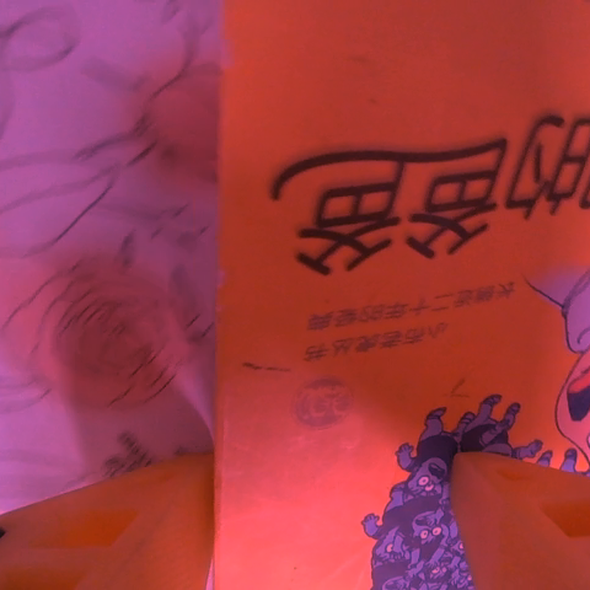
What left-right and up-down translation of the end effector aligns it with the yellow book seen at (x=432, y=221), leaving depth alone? 12mm to the right; 51mm up.
